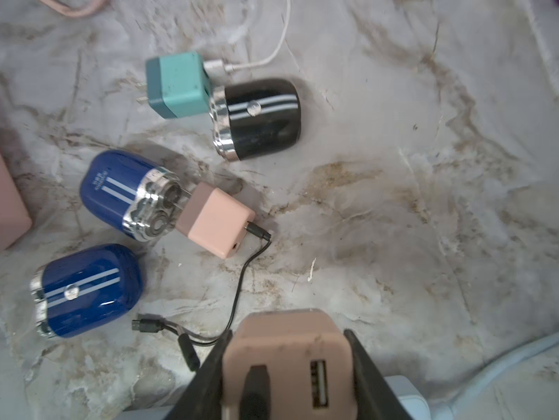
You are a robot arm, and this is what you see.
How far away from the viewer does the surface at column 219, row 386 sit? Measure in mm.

Close to 73mm.

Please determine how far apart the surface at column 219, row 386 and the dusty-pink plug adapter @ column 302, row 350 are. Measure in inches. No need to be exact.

roughly 1in

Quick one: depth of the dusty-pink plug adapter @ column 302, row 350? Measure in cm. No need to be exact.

That's 7cm.

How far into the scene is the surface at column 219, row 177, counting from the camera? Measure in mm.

About 205mm.

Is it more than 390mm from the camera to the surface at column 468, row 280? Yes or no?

no

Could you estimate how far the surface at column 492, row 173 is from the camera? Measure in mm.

Maybe 180mm.

